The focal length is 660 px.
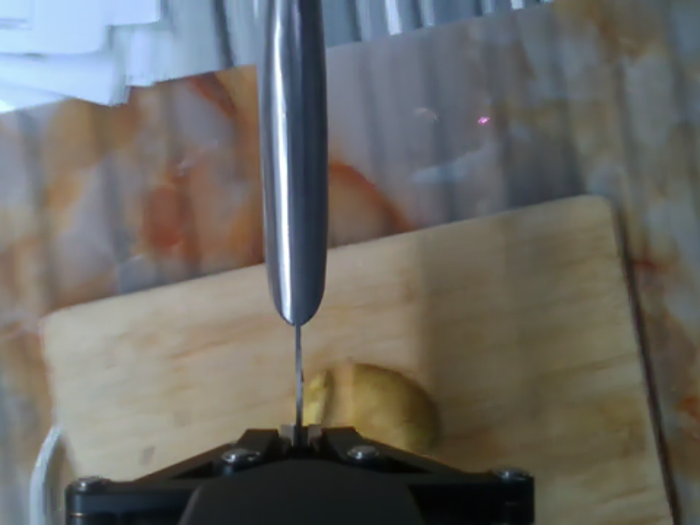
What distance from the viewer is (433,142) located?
408 millimetres

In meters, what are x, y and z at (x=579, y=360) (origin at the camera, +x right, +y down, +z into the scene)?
(0.136, 0.058, 0.401)

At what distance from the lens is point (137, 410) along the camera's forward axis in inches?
14.31

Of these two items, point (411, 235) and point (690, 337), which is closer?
point (411, 235)

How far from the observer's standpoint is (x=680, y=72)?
1.411 feet

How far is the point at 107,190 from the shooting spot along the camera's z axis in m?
0.38

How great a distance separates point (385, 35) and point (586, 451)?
27.8cm

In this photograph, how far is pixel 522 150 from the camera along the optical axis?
0.41 metres

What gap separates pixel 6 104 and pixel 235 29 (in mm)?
140

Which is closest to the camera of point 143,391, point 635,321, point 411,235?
point 143,391

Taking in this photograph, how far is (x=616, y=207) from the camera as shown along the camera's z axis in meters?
0.42

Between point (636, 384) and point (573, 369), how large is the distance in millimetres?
40

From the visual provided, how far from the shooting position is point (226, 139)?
0.39 meters

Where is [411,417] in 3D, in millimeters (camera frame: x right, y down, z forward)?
(34, 86, 370)

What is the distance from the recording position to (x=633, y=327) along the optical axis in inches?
16.03

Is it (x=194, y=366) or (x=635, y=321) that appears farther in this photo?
(x=635, y=321)

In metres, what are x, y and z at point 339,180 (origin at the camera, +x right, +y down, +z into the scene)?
(-0.007, -0.050, 0.399)

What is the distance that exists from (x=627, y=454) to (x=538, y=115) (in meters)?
0.21

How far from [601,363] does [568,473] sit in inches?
2.66

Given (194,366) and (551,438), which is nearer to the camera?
(194,366)

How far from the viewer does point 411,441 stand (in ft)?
1.21

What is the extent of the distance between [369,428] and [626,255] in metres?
0.20

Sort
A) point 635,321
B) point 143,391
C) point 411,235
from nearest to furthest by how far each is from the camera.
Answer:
point 143,391 → point 411,235 → point 635,321
